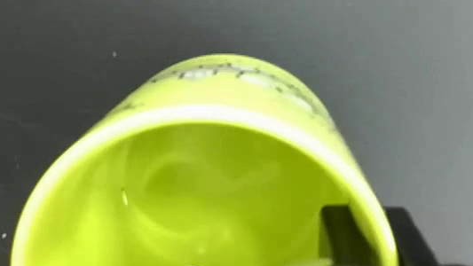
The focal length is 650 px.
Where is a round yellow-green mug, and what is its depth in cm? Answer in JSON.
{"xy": [175, 204], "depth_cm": 23.8}
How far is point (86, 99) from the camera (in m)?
0.259
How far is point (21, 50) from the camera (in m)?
0.257
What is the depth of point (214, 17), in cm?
25.1
